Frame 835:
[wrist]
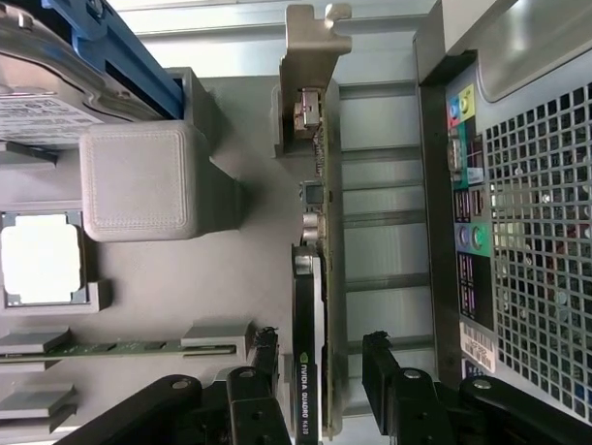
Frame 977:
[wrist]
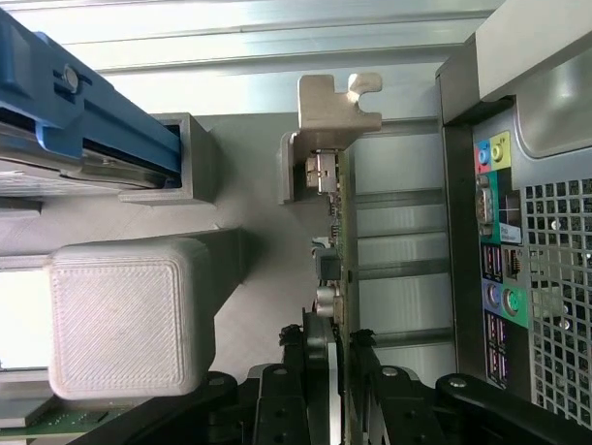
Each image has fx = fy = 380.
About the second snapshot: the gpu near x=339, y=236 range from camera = 0.143 m
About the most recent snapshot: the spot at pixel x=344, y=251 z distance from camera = 0.141 m
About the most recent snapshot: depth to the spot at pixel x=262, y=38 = 0.213 m
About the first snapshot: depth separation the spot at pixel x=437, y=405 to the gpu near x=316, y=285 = 0.071 m
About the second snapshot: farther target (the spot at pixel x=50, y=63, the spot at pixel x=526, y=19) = the spot at pixel x=526, y=19
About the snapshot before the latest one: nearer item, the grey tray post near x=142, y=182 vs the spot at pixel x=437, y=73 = the grey tray post near x=142, y=182
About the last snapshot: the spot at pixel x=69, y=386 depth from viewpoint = 0.069 m
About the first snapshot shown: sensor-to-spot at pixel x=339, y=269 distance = 0.230 m
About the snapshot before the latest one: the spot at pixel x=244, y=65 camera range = 0.236 m
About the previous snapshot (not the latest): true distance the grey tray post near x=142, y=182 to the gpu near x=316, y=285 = 0.087 m
